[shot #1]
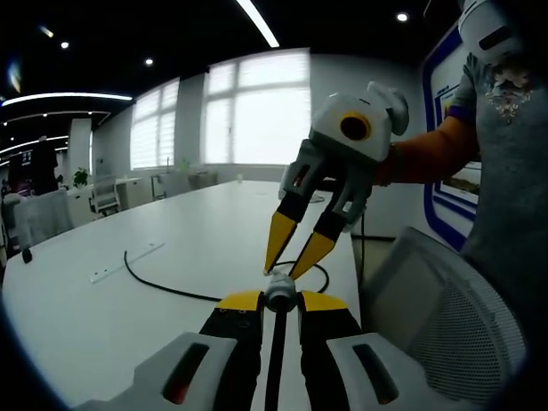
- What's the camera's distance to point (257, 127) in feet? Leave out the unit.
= 8.2
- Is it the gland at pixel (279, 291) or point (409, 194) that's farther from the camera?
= point (409, 194)
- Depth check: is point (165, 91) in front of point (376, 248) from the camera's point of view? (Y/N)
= N
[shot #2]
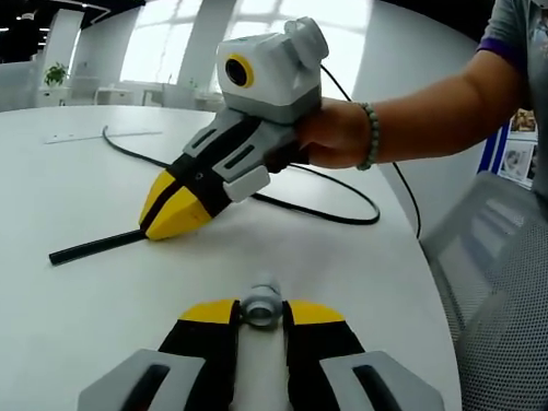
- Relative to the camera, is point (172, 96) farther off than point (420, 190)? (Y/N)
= N
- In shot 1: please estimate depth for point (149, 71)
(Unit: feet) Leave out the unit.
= 8.3
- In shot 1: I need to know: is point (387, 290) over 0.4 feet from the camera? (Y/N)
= Y
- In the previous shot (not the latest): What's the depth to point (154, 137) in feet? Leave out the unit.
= 10.3
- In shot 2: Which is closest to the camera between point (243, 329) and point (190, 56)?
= point (243, 329)
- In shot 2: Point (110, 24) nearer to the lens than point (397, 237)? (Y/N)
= N
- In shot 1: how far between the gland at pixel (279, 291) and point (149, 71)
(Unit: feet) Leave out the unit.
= 15.0
